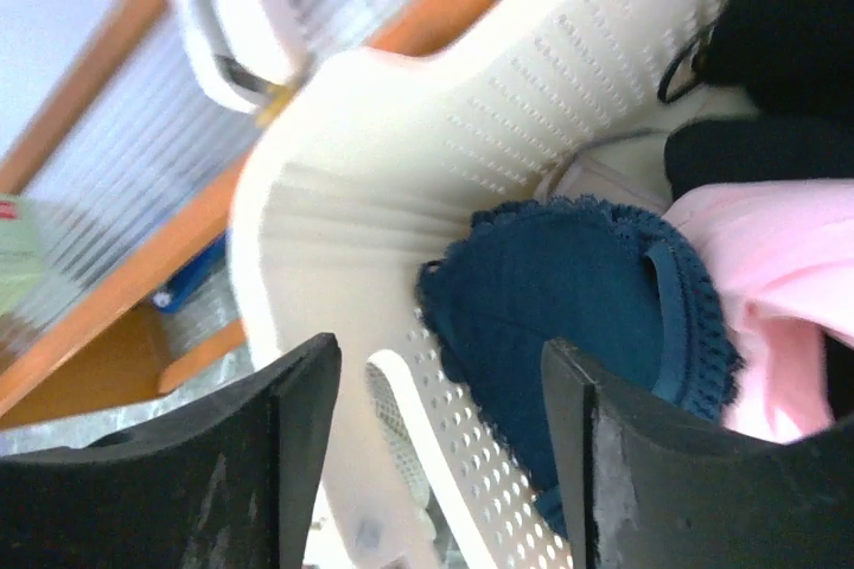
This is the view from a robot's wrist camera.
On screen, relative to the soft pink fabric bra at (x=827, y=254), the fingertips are lower.
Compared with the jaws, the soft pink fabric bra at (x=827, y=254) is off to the right.
